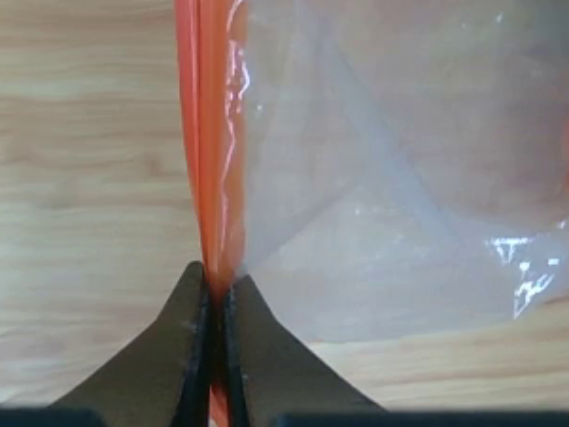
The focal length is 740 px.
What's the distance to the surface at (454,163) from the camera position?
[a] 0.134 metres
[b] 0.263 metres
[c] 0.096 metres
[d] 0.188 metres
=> b
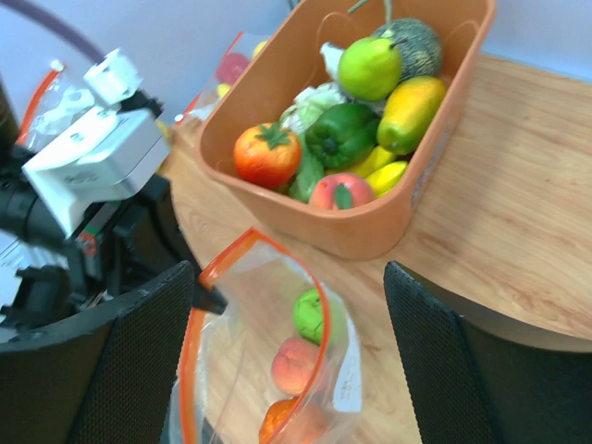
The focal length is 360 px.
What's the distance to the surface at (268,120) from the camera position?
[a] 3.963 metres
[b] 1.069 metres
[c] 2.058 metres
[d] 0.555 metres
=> d
